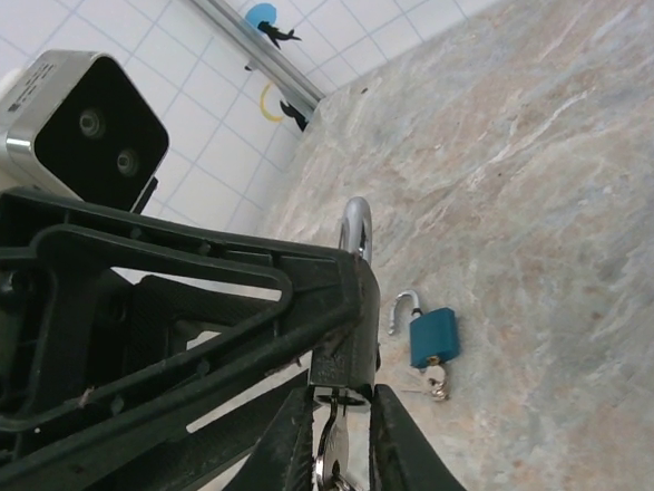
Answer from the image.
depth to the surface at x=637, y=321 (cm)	23
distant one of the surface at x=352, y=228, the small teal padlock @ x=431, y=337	small teal padlock @ x=431, y=337
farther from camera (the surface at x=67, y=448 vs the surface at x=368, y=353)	surface at x=368, y=353
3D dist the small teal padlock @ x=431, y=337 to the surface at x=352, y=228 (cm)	23
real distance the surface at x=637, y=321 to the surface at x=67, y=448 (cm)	26
